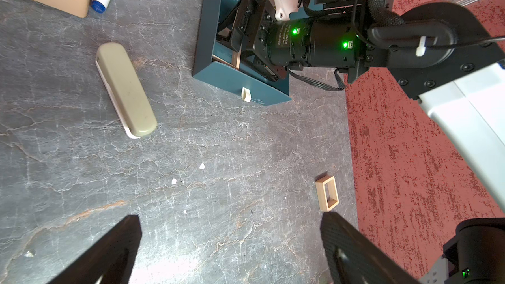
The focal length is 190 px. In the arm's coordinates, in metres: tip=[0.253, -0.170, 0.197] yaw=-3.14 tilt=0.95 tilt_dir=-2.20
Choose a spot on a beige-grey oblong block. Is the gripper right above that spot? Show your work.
Beige-grey oblong block: pixel (126, 89)
Spot straight below the gripper: (133, 189)
Error right in the picture: about -0.030 m
Error up in the picture: about 0.103 m
Picture right, in the arm's axes = (cos(yaw), sin(yaw)) = (cos(-3.14), sin(-3.14)) = (-1.000, -0.002)
Picture up, in the arm's axes = (-sin(yaw), cos(yaw)) = (0.002, -1.000)
Move = error right * picture right + error up * picture up = -0.030 * (-1.000, -0.002) + 0.103 * (0.002, -1.000) = (0.030, -0.103) m
New position = tip + move = (0.253, -0.170) + (0.030, -0.103) = (0.283, -0.273) m
Length of the move = sqrt(0.030^2 + (-0.103)^2) = 0.107 m
Lined up (within 0.02 m)? 0.107 >= 0.02, so no
